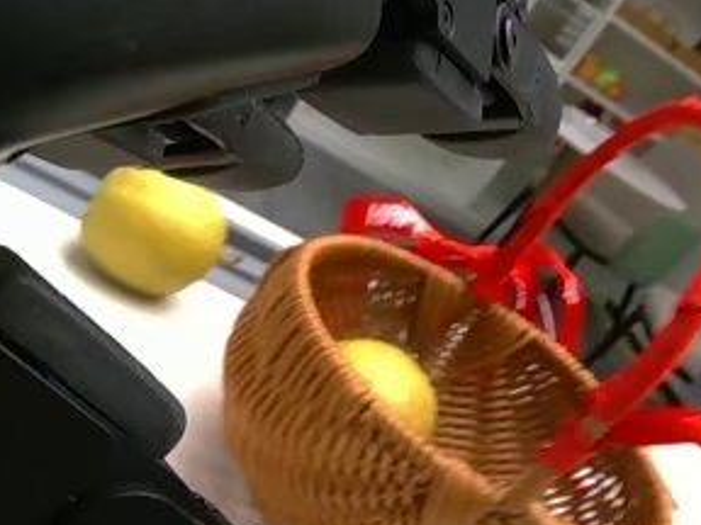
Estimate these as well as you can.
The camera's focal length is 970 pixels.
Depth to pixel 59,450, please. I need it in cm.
8.9cm, roughly.
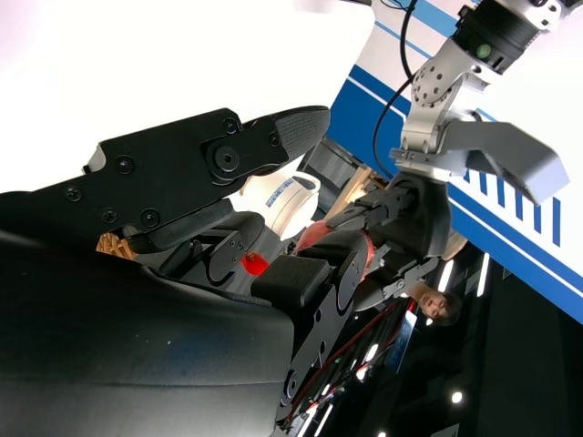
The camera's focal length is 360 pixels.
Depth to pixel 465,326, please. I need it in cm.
322.1cm, roughly.
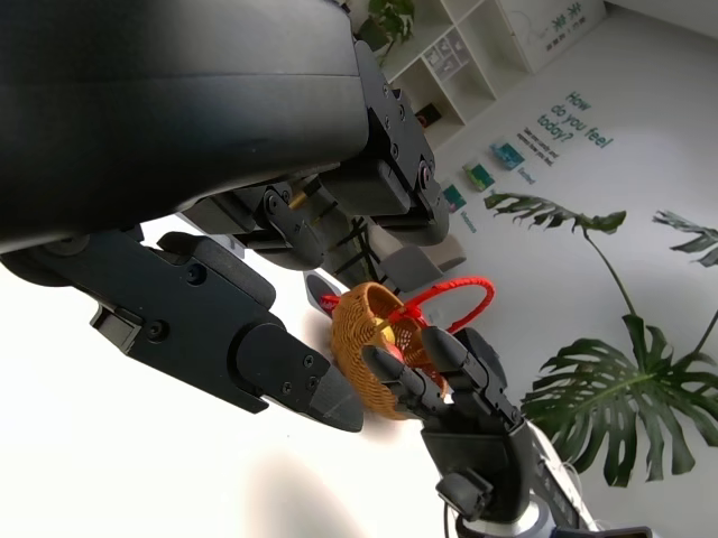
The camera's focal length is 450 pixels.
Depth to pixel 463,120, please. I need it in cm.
395.2cm, roughly.
